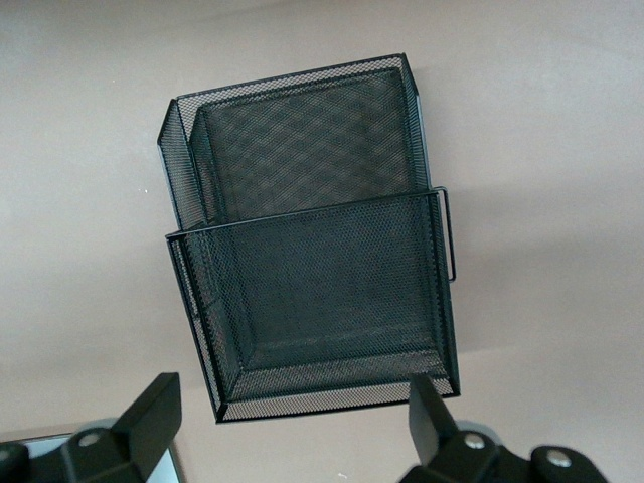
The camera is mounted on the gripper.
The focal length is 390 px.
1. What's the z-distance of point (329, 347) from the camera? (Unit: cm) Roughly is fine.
52cm
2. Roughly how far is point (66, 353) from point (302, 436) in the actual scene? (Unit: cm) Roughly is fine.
36cm
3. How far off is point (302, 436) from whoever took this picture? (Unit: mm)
565mm
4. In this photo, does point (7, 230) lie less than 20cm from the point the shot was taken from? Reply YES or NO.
NO
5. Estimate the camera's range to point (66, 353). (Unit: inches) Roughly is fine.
22in
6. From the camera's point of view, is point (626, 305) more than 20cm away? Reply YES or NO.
YES
